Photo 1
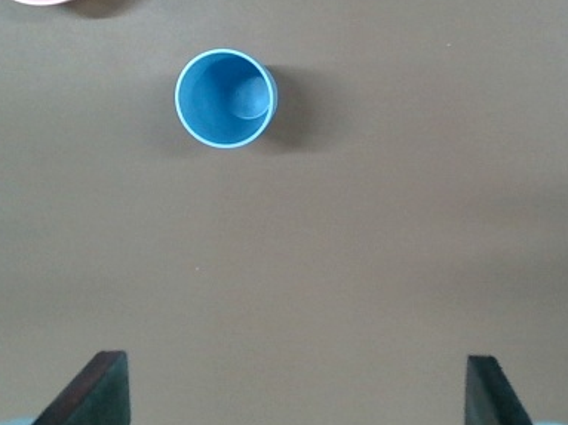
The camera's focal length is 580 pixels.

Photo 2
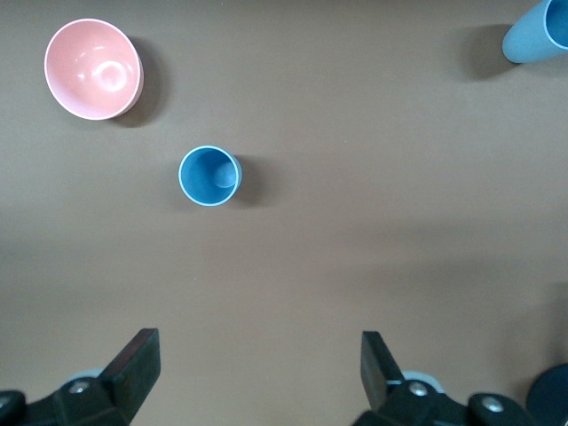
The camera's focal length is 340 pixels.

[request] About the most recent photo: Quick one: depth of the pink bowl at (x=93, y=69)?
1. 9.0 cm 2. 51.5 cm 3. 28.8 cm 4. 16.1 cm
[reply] 2.
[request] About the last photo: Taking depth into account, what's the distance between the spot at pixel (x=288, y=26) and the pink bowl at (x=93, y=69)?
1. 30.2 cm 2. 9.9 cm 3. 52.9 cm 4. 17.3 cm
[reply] 1.
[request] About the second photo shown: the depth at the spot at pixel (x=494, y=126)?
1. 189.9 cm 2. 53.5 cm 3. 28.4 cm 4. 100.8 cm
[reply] 2.
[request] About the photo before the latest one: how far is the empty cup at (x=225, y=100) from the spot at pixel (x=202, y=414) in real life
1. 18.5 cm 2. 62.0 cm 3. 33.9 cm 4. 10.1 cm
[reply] 3.
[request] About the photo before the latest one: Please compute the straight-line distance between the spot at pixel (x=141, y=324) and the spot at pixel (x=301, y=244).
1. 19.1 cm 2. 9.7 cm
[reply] 1.
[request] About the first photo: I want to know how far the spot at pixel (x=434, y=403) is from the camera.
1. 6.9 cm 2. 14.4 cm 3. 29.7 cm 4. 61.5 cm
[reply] 4.
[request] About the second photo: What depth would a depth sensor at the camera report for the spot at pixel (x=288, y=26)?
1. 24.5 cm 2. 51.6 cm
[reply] 2.
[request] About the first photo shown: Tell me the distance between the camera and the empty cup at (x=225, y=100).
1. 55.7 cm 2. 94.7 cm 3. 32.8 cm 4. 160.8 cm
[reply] 1.
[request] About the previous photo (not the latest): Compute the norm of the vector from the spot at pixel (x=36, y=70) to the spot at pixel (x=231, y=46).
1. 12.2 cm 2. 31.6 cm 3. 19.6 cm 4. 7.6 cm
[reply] 3.
